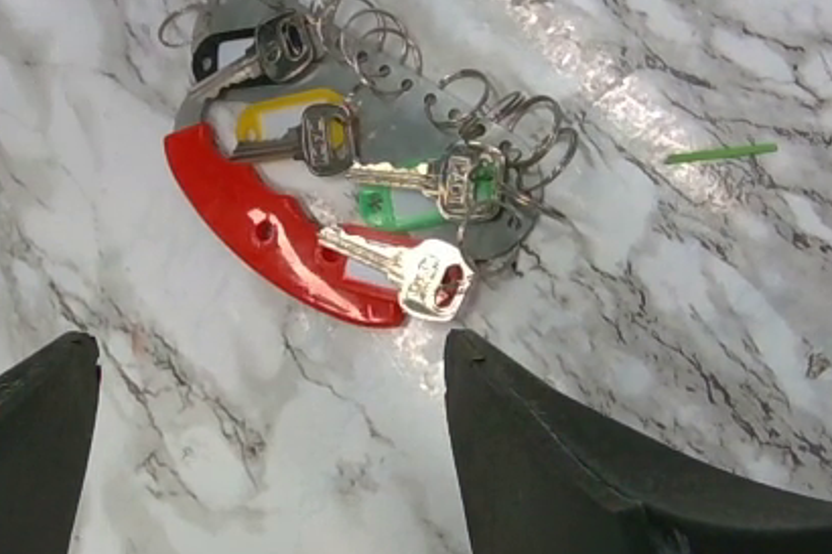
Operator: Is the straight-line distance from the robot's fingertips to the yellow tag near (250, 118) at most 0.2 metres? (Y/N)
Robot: Y
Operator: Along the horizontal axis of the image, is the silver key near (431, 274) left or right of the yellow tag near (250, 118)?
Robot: right
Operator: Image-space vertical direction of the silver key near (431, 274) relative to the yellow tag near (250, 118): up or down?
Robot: down
